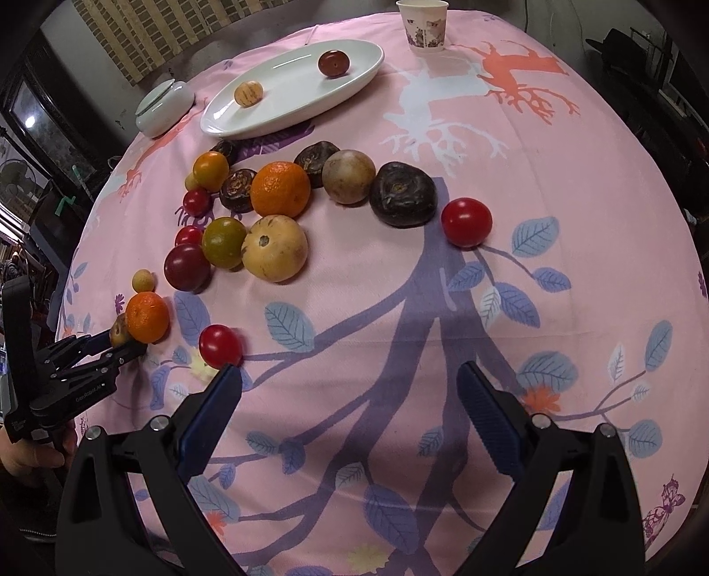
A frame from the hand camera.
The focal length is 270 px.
the surface at (426, 277) depth from viewpoint ... 16.7 centimetres
the red tomato @ (220, 346) ↔ the surface at (220, 484) distance ... 10.4 centimetres
greater camera distance (the red tomato @ (220, 346), the surface at (379, 433)) ... the red tomato @ (220, 346)
the surface at (385, 341) range from camera ... 15.9 centimetres
measured distance the surface at (385, 341) to the surface at (391, 83) ... 29.4 centimetres
